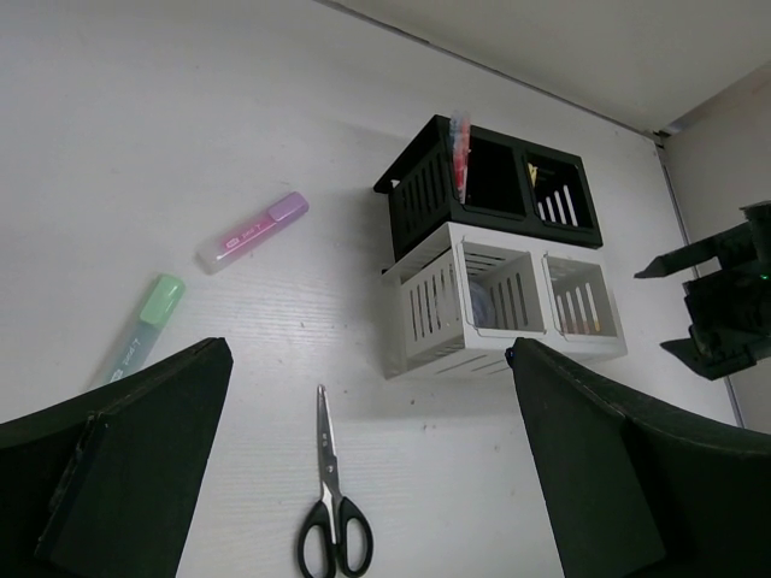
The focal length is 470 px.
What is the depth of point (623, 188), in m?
0.771
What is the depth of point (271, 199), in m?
0.461
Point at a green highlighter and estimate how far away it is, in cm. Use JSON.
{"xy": [166, 292], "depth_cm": 37.2}
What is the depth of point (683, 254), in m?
0.468
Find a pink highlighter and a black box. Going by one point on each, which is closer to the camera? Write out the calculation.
Pink highlighter: pixel (231, 246), depth ~ 41.3 cm
Black box: pixel (504, 201), depth ~ 45.8 cm
Compare the depths: 41.3 < 45.8
Closer to the camera: pink highlighter
